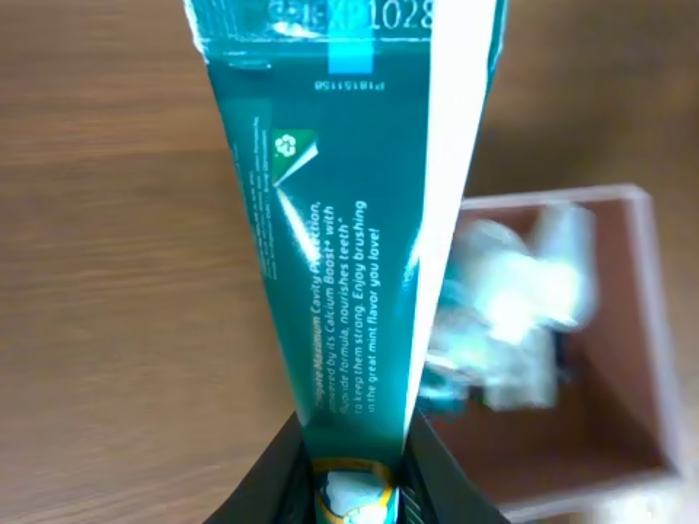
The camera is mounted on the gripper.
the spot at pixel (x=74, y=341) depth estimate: 33.7 centimeters
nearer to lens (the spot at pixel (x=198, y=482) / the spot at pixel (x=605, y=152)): the spot at pixel (x=198, y=482)
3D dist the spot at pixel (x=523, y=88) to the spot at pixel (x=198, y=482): 40.8 centimeters
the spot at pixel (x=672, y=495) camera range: 39.1 centimeters
